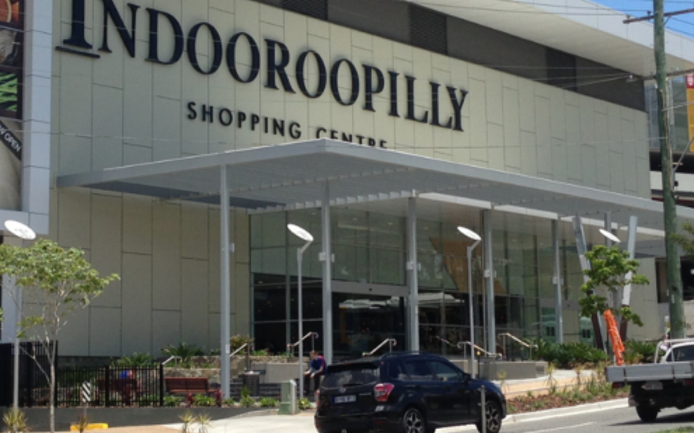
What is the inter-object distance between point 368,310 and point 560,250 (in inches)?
454

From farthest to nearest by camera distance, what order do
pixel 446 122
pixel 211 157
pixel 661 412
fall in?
pixel 446 122 > pixel 211 157 > pixel 661 412

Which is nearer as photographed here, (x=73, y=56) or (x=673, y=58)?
(x=73, y=56)

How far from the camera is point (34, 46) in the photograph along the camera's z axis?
123 ft

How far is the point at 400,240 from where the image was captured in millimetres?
50196

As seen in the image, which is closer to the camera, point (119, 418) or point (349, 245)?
point (119, 418)

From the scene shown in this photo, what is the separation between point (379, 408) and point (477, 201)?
2290 cm

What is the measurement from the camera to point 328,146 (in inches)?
1345

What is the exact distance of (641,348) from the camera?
46.6 metres

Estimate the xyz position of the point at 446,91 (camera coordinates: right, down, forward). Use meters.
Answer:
(4.04, -5.08, 54.25)

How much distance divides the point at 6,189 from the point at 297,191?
9.91 m

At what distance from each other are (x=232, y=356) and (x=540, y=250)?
20.2 m

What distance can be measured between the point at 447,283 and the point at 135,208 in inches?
594

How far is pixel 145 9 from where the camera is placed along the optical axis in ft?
138

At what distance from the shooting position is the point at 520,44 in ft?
194

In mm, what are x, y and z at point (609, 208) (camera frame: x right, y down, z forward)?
(9334, -315, 48125)

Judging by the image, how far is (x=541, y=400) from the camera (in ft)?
111

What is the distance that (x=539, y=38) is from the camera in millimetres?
59350

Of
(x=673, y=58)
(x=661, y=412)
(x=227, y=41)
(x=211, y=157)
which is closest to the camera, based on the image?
(x=661, y=412)

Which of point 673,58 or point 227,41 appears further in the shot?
point 673,58

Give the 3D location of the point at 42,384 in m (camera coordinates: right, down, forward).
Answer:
(-8.06, 4.46, 35.12)

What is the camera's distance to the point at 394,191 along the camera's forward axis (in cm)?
4155

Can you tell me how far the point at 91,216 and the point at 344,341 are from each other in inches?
439
